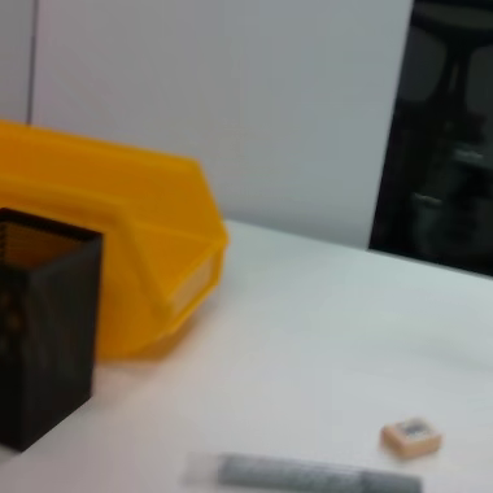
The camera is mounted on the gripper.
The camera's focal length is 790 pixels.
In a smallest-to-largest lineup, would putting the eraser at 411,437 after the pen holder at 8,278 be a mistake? yes
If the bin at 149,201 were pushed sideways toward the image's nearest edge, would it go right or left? left
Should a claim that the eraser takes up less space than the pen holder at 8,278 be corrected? no
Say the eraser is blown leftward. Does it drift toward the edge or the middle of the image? the middle
